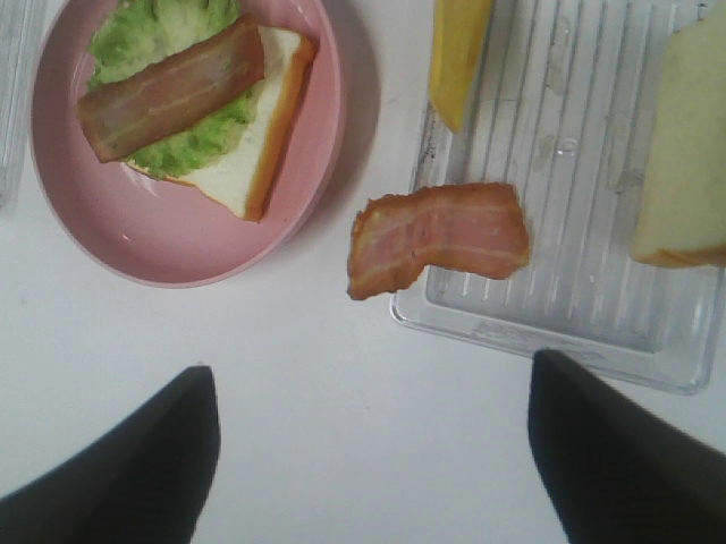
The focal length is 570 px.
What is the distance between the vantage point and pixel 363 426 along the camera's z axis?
12.43 inches

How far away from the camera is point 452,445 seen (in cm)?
30.2

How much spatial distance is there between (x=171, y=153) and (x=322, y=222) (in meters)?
0.094

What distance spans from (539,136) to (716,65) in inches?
3.53

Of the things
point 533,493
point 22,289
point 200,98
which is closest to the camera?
point 533,493

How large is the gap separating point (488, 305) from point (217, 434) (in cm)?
20.2

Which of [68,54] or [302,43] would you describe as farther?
[68,54]

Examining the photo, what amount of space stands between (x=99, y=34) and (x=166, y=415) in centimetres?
31.5

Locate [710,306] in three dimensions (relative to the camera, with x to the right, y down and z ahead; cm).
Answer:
(16.4, 2.6, 26.9)

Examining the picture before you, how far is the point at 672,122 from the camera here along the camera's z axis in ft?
0.817

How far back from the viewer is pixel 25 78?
394 millimetres

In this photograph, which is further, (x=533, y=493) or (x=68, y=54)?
(x=68, y=54)

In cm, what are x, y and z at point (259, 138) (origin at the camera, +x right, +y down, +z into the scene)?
(-5.6, -6.2, 31.1)

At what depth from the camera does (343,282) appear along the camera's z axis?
1.053ft

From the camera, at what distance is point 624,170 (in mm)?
281

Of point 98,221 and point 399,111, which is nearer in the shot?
point 399,111

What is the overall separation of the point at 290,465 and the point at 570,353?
167 mm

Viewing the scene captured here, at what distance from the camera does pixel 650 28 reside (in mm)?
279

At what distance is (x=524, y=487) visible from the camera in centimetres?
29.1

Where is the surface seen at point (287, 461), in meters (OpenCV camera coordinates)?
(-0.043, 0.122, 0.328)

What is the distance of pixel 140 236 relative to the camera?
35.0 centimetres

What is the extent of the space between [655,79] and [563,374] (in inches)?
8.98

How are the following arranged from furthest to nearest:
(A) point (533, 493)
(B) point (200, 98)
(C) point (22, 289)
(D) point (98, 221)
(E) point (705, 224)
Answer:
1. (C) point (22, 289)
2. (D) point (98, 221)
3. (B) point (200, 98)
4. (A) point (533, 493)
5. (E) point (705, 224)
